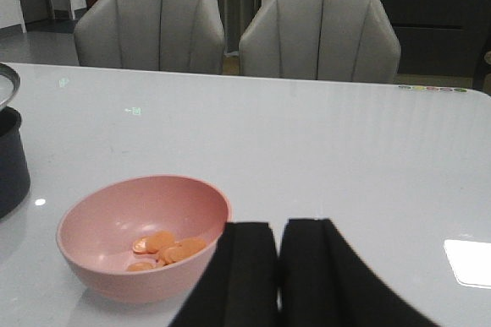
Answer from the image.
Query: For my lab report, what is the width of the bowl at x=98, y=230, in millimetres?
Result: About 124 mm.
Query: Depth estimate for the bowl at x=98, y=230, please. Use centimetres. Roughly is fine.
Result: 36 cm.
